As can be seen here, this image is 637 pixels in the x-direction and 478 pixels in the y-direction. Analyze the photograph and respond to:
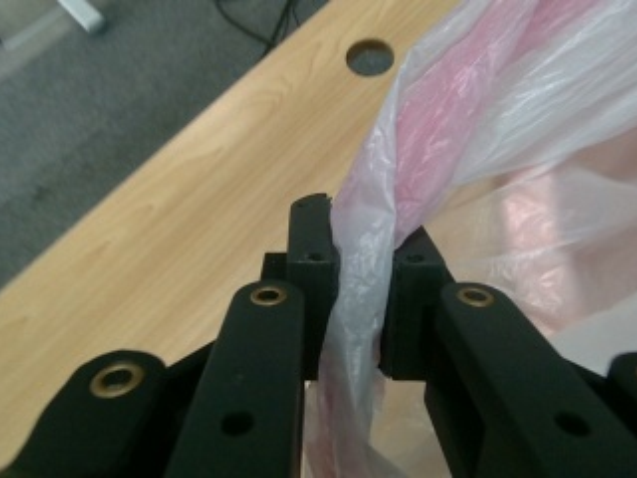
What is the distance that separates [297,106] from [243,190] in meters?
0.101

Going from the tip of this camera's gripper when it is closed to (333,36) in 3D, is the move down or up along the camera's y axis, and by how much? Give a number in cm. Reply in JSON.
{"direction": "up", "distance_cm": 21.4}

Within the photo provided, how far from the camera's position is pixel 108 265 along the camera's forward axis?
386 mm

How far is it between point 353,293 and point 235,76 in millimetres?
1259

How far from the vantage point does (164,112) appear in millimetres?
1206

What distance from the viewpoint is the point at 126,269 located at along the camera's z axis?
383 millimetres

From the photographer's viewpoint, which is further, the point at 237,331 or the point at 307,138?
the point at 307,138

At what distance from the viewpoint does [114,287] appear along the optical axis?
0.378m

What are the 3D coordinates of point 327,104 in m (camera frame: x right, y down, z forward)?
(0.009, -0.131, 0.422)

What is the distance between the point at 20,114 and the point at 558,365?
154.3 centimetres

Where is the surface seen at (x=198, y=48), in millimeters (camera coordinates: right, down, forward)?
(-358, -565, 1279)

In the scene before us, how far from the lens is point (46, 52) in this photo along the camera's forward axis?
4.358 feet

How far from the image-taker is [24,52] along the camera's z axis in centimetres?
133.5

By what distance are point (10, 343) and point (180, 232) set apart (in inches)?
6.76

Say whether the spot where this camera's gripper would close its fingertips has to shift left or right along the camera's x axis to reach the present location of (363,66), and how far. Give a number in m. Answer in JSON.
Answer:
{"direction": "right", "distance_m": 0.036}

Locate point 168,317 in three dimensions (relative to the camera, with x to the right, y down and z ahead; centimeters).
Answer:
(-12.7, 6.6, 36.4)

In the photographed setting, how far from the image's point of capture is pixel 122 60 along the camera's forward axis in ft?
4.228

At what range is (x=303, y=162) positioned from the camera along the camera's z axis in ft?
1.320

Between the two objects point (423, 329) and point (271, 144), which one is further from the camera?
point (271, 144)

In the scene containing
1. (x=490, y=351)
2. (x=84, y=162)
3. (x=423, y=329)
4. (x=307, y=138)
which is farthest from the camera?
(x=84, y=162)

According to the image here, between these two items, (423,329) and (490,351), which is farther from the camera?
(423,329)

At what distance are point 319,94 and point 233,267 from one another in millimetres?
191

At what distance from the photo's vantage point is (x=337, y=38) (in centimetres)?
45.0

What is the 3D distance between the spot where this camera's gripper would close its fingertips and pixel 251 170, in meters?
0.310

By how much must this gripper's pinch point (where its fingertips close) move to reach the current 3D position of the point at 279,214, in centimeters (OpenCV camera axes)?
(-4.5, -2.4, 27.5)

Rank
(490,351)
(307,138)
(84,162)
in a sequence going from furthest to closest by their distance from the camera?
(84,162) > (307,138) > (490,351)

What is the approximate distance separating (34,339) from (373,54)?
0.415 meters
